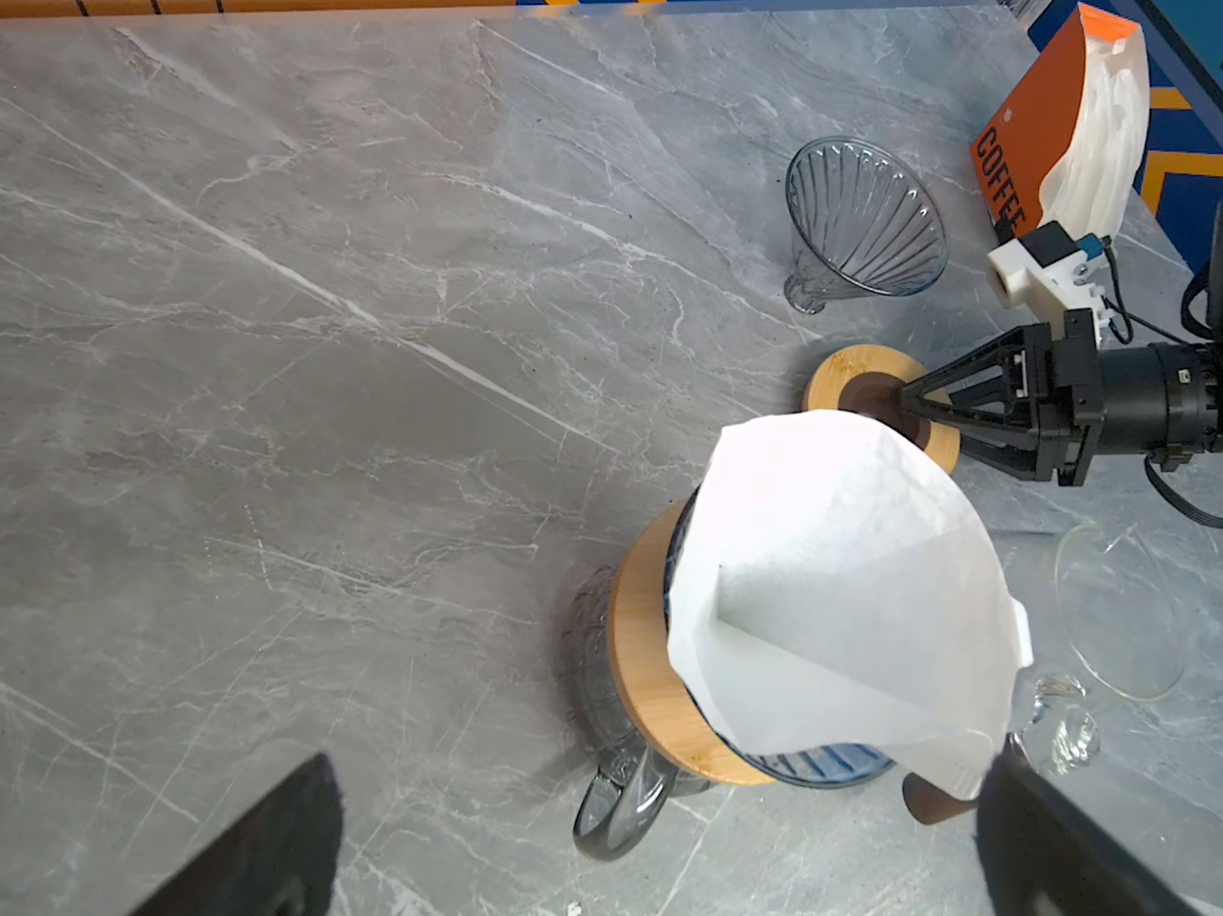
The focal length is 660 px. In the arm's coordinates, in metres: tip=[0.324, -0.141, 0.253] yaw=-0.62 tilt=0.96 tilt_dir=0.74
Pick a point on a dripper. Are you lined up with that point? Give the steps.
Dripper: pixel (822, 767)
Spot straight below the gripper: (505, 779)
Error right in the image ≈ 0.070 m
Error up in the image ≈ 0.003 m
Image right, in the arm's axes = (cos(yaw), sin(yaw)) = (cos(-0.62), sin(-0.62)) = (0.814, -0.581)
Image up, in the arm's axes = (-sin(yaw), cos(yaw)) = (0.581, 0.814)
Move = error right × image right + error up × image up = 0.070 × (0.814, -0.581) + 0.003 × (0.581, 0.814) = (0.059, -0.038) m
Goal = tip + move = (0.324, -0.141) + (0.059, -0.038) = (0.383, -0.179) m
Distance to move = √(0.059² + (-0.038)²) = 0.070 m
Lined up (within 0.02 m)? 0.070 ≥ 0.02, so no
